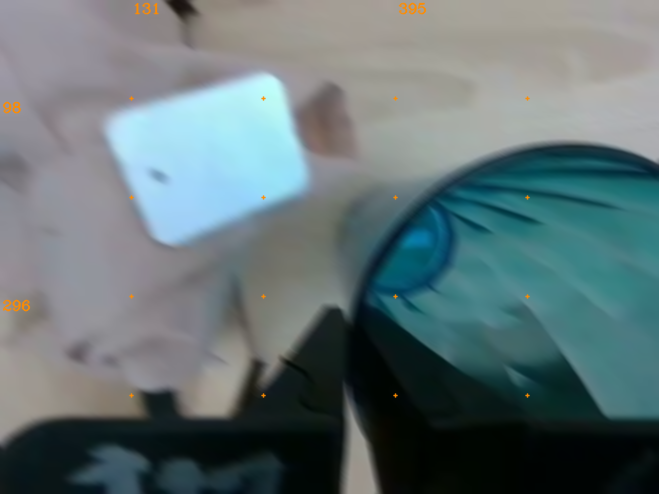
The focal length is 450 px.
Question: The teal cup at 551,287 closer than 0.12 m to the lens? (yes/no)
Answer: no

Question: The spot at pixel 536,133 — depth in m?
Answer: 0.246 m

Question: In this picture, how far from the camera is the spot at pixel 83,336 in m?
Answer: 0.108 m

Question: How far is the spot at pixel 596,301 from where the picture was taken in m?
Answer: 0.149 m

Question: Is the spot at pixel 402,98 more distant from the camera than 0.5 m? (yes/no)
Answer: no

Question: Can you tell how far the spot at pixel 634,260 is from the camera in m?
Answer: 0.142 m

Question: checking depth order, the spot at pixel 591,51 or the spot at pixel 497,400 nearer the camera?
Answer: the spot at pixel 497,400

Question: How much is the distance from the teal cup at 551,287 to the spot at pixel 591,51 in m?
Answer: 0.155 m

